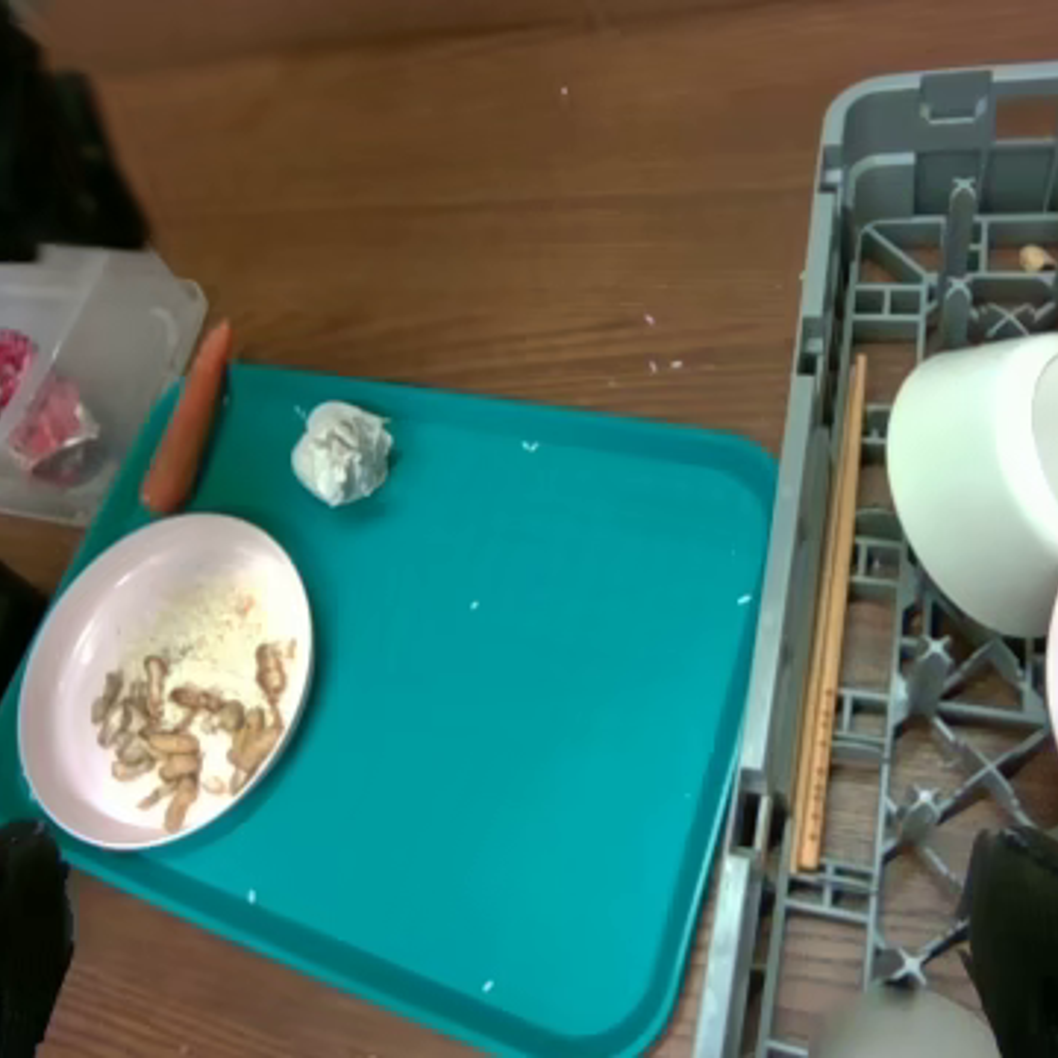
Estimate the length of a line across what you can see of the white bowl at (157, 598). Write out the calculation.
Actual span ≈ 18.5 cm
Edges: (88, 839), (245, 523)
Apparent span = √((245 - 88)² + (839 - 523)²) = 353 px
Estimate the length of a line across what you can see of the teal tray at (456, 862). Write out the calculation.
Actual span ≈ 30.5 cm
Edges: (350, 987), (494, 399)
Apparent span = √((494 - 350)² + (987 - 399)²) = 605 px
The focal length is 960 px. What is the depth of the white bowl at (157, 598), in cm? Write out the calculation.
Depth = focal length × actual span / apparent span = 960 × 18.5 / 353 = 50.3 cm
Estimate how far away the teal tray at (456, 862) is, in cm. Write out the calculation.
Depth = focal length × actual span / apparent span = 960 × 30.5 / 605 = 48.4 cm
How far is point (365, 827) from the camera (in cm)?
46.6
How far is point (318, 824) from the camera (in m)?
0.47
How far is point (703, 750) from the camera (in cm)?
43.1
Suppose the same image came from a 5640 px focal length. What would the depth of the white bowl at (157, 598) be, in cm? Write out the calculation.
Depth = focal length × actual span / apparent span = 5640 × 18.5 / 353 = 295.6 cm
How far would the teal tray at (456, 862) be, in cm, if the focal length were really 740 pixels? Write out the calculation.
Depth = focal length × actual span / apparent span = 740 × 30.5 / 605 = 37.3 cm
